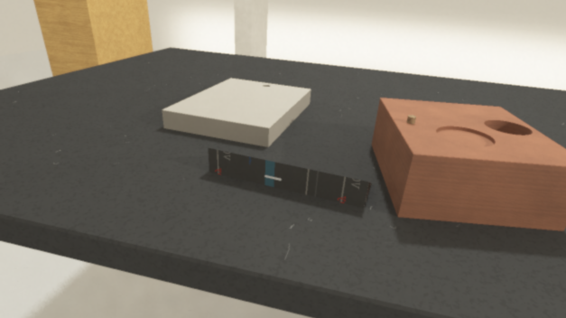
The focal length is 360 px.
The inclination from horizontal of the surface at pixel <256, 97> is 0 degrees.
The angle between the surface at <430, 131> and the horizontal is 0 degrees.
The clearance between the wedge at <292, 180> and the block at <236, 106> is 3.5 cm.
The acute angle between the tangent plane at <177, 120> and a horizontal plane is 90 degrees.
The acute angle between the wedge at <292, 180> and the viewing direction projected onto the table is 71 degrees.
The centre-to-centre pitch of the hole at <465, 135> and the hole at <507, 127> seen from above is 6.6 cm.
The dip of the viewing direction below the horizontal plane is 25 degrees.
